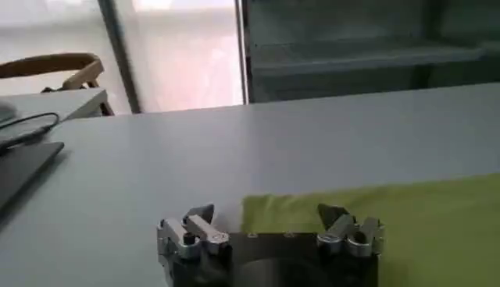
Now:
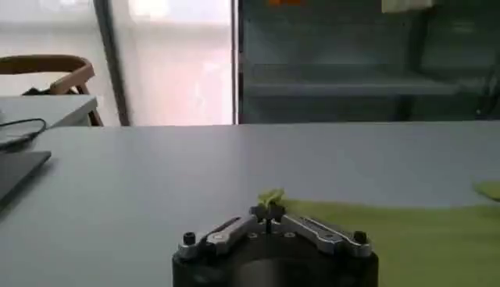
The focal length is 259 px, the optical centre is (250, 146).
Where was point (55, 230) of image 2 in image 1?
[71, 216]
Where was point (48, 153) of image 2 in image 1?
[61, 144]
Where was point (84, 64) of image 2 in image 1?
[93, 60]
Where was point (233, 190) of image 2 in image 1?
[246, 169]
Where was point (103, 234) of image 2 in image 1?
[118, 218]
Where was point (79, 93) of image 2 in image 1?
[89, 87]
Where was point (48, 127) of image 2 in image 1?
[61, 120]
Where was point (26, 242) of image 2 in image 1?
[45, 228]
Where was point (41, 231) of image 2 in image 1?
[58, 218]
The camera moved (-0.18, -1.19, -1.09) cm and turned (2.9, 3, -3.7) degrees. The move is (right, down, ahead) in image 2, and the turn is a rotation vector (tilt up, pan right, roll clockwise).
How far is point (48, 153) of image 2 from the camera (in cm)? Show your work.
Same point in image 1: (61, 144)
Lens distortion: small
Without the rotation = (61, 144) rotated by (-2.9, -3, 3.7) degrees = (40, 144)
Parallax in y = 144 − 153 = -9 px, too small to triangulate
Depth by eye ≈ 33.4 cm
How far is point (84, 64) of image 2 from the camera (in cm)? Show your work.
Same point in image 1: (93, 60)
Lens distortion: small
Without the rotation = (93, 60) rotated by (-2.9, -3, 3.7) degrees = (82, 61)
Parallax in y = 61 − 64 = -3 px, too small to triangulate
Depth by eye ≈ 130.8 cm
